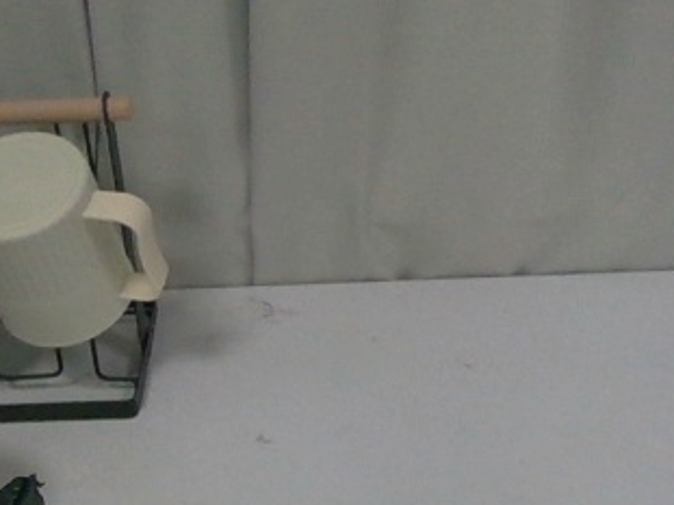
Quick one: depth of the point at <469, 59> (cm)? A rough figure will do. Use a full sentence.

In camera coordinates, the point at <469, 59> has a depth of 55 cm.

Quick one: depth of the point at <443, 16> (cm)? A rough figure will do. Use a full sentence.

The depth at the point at <443, 16> is 53 cm.

Please report how much more distance separates the camera from the point at <232, 224> than from the point at <18, 141>. [cm] A rough figure will do. Use a full sentence.

Relative to the point at <18, 141>, the point at <232, 224> is further back by 17 cm.

how far apart the point at <3, 304> and the point at <232, 224>
[cm] A rough figure will do. Use a full sentence.

The straight-line distance between the point at <3, 304> and the point at <232, 224> is 20 cm.

Which is nearer to the camera, would you say: the point at <176, 85> or the point at <3, 304>? Use a full sentence.

Between the point at <176, 85> and the point at <3, 304>, the one more in the foreground is the point at <3, 304>.

The point at <428, 378> is how far from the camera (cm)? A rough figure will do. Use a full sentence.

From the viewpoint of this photo, the point at <428, 378> is 55 cm away.

In the actual world, the point at <428, 378> is how far from the point at <176, 85> (cm)? A rough figure will do. Use a full sentence.

The point at <428, 378> and the point at <176, 85> sit about 24 cm from each other.

